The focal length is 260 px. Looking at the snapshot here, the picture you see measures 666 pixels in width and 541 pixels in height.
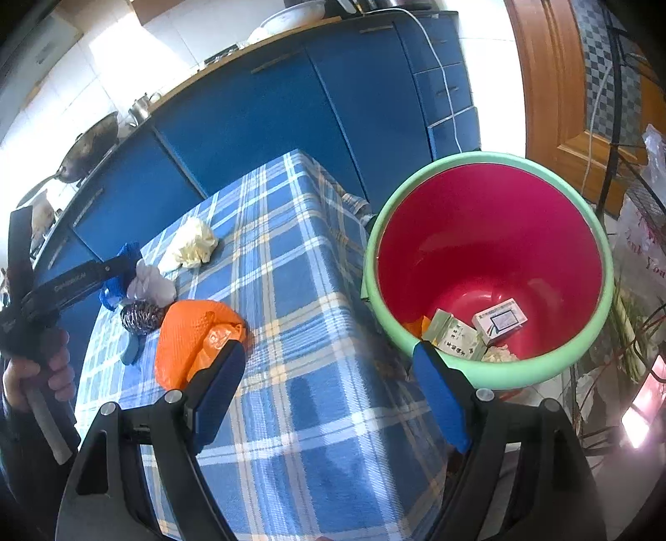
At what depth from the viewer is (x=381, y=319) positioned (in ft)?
0.629

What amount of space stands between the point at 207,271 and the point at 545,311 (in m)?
0.458

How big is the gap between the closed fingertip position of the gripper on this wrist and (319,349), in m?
0.033

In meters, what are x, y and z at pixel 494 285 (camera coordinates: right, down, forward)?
(0.278, 0.017, 0.369)

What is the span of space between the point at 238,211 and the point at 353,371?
28.7cm

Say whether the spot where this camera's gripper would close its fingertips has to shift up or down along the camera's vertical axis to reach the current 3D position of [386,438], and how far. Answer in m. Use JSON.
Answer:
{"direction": "down", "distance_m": 0.051}

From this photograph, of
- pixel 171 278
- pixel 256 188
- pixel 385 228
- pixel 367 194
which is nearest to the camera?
pixel 385 228

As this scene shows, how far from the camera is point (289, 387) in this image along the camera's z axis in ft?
0.491

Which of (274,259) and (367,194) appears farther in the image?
(367,194)

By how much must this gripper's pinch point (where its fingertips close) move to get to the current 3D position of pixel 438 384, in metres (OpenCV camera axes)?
(0.038, 0.003, -0.047)

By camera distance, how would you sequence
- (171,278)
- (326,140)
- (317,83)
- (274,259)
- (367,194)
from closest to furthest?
1. (274,259)
2. (171,278)
3. (317,83)
4. (326,140)
5. (367,194)

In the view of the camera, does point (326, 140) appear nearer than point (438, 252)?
No

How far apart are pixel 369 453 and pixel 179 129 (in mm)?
725

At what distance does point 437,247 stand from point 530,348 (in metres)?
0.217

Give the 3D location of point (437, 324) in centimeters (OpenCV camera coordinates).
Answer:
(16.1, 7.5, 35.8)

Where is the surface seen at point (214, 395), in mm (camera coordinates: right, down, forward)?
(-42, 43, 78)

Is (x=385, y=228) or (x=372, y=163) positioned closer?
(x=385, y=228)

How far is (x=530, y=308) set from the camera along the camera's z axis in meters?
0.313

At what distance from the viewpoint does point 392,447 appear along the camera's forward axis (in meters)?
0.115

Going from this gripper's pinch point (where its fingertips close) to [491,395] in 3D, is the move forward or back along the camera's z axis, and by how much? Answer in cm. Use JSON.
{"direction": "back", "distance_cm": 6.2}

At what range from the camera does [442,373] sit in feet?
0.273

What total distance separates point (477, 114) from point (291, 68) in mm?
957

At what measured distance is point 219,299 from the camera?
9.23 inches

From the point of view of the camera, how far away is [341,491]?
99 mm

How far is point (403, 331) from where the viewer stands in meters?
0.175

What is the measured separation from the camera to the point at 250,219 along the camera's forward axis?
1.000ft

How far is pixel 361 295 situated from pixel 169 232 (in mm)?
426
